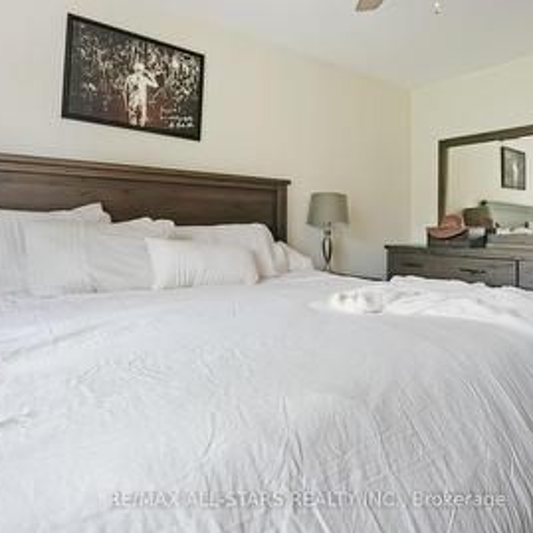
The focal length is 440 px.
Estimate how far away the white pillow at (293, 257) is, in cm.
277.1
